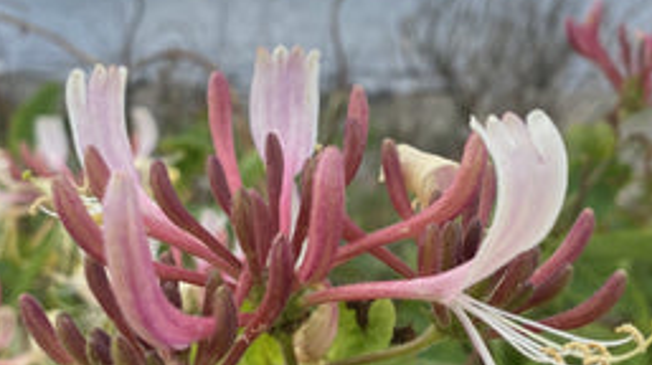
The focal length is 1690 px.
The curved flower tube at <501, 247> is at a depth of 14.0 centimetres.
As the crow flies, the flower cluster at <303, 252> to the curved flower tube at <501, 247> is 2.1 centimetres.
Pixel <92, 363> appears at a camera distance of 14.6 centimetres.
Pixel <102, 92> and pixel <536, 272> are 4.1 centimetres apart.
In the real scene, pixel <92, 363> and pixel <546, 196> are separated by 4.2 centimetres, point to point.
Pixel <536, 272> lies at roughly 14.8 centimetres from the camera.
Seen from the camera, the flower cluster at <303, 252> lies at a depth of 15.3 centimetres.
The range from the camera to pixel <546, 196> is 13.6 centimetres.
